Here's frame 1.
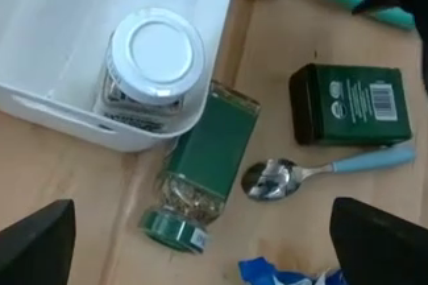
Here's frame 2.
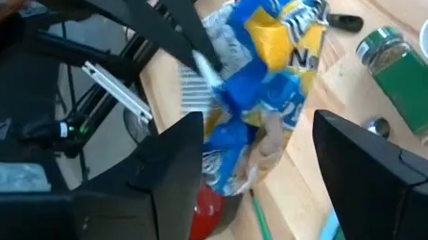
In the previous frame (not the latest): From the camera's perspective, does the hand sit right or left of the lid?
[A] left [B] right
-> B
